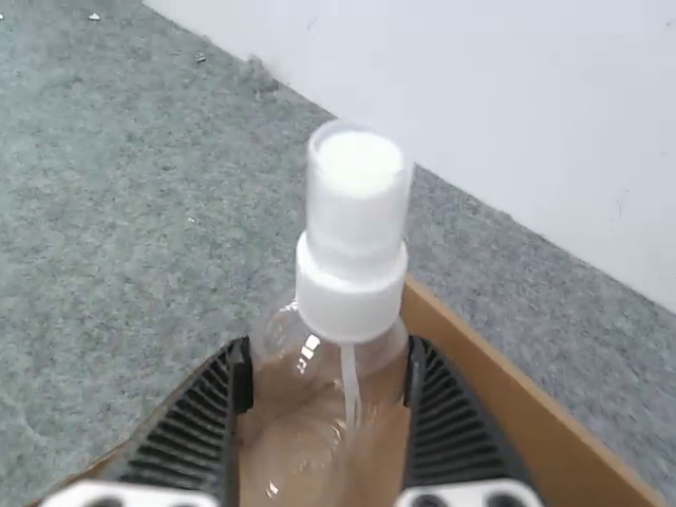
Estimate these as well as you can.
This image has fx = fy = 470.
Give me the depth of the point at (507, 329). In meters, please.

0.244 m

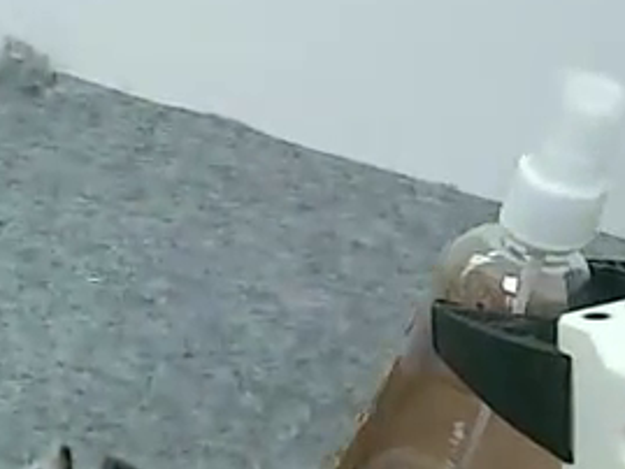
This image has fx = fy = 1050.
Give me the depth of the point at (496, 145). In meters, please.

0.548 m

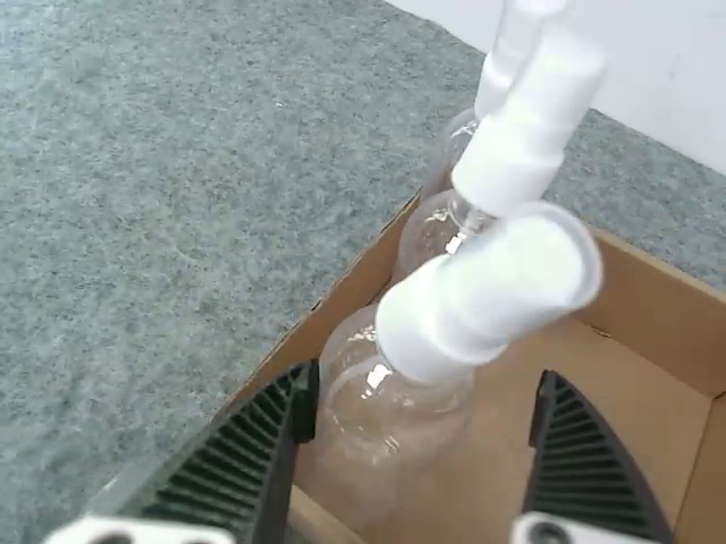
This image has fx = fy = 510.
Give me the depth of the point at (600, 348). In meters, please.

0.258 m

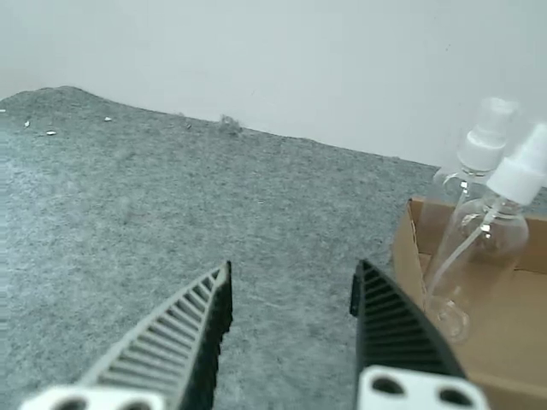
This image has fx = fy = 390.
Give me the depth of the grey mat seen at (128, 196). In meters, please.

0.425 m

